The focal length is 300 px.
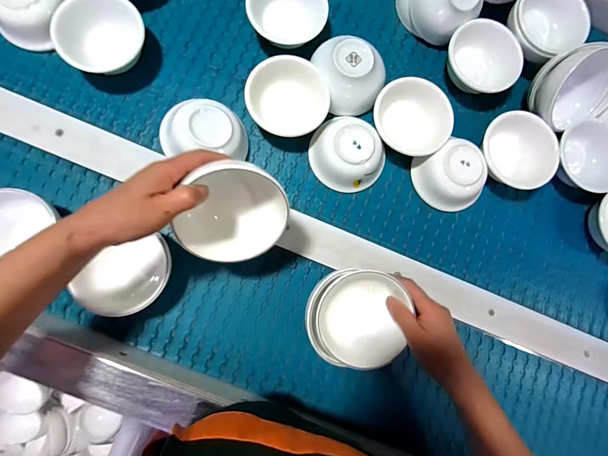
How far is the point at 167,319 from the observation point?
40.2cm

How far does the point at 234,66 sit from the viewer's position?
17.66 inches

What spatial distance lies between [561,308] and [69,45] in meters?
0.780

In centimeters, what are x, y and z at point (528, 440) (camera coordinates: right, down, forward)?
(31.8, 30.1, 42.8)

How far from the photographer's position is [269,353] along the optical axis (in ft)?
1.345

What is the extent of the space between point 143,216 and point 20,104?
33.2 centimetres

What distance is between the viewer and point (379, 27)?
48.0 cm

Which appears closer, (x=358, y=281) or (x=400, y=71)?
(x=358, y=281)

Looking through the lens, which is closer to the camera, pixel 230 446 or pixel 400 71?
pixel 230 446

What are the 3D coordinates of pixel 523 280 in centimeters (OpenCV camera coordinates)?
(33.3, 8.0, 46.0)

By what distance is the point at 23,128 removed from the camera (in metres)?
0.408

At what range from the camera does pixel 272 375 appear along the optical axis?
1.335 feet

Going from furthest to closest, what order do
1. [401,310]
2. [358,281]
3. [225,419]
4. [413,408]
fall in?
[413,408] → [358,281] → [401,310] → [225,419]

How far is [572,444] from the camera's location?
0.434 metres

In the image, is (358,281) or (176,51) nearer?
(358,281)

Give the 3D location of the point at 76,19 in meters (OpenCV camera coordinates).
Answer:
(-0.286, -0.263, 0.381)

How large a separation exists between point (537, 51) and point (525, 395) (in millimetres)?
507

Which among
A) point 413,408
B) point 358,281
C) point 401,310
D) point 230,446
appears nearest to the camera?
point 230,446

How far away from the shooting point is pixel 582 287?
1.531 feet

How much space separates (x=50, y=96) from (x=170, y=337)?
37.0 centimetres

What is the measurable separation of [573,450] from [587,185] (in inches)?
15.28

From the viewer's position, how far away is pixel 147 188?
0.257 metres

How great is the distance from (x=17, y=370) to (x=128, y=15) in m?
0.449
